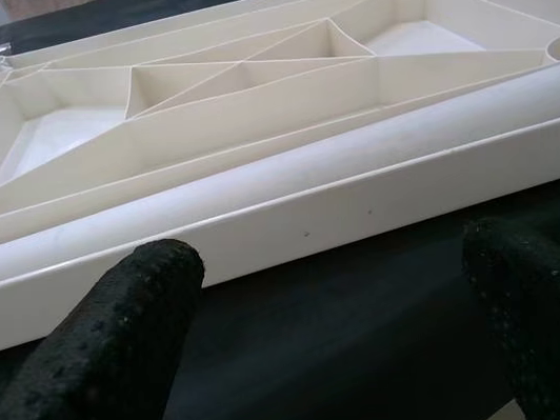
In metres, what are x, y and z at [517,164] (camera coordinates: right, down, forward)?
(0.092, -0.017, 0.160)

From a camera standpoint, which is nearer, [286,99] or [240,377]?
[240,377]

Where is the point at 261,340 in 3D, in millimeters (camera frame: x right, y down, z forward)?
(-7, 49, 162)

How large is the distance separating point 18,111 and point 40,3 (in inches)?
39.24

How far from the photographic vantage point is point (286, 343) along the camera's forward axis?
0.159m

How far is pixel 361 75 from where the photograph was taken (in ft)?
0.814

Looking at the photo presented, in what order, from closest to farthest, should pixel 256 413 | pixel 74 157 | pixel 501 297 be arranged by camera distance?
pixel 501 297, pixel 256 413, pixel 74 157

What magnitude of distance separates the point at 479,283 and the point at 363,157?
2.93 inches

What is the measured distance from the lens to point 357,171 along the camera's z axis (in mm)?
154

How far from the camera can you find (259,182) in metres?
0.155

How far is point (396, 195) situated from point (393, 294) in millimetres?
38

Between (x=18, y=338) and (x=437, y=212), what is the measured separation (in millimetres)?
160

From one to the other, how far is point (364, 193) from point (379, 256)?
33mm

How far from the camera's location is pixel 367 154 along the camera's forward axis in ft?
0.504

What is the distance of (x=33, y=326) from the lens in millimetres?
150

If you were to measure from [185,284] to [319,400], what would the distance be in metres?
0.080

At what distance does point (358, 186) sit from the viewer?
0.502 feet

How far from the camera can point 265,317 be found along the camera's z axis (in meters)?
0.168

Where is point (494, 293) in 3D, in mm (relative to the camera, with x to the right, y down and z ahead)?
(43, 17, 83)

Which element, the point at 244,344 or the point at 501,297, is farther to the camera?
the point at 244,344

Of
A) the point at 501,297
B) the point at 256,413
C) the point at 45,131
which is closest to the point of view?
the point at 501,297

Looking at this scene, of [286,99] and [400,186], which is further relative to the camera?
[286,99]

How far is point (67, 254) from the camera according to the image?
149 millimetres
